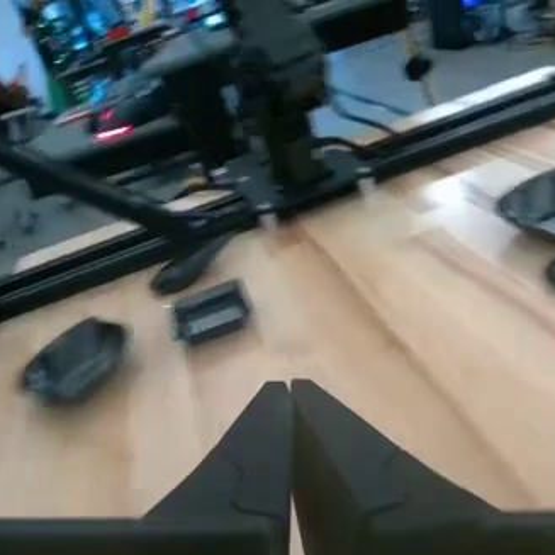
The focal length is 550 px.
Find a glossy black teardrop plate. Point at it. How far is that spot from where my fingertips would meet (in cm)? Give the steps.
Where the fingertips would meet: pixel (291, 403), depth: about 10.9 cm
Glossy black teardrop plate: pixel (70, 367), depth: about 41.3 cm
Ahead = object depth - fingertip depth = 41.3 - 10.9 = 30.4 cm
Right of the fingertips: about -13.6 cm
Down from the fingertips: about 2.5 cm
Straight-line distance = sqrt(ahead^2 + right^2 + down^2) = sqrt(30.4^2 + (-13.6)^2 + 2.5^2) = 33.4 cm
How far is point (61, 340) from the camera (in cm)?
44.0
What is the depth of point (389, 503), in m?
0.061
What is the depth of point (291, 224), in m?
0.558
